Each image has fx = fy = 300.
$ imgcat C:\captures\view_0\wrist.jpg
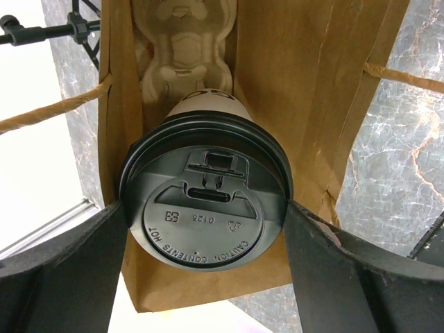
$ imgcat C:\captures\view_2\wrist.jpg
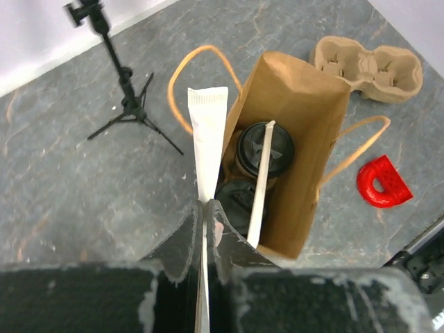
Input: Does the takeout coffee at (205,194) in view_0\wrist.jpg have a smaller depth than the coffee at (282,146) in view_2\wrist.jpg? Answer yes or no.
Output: Yes.
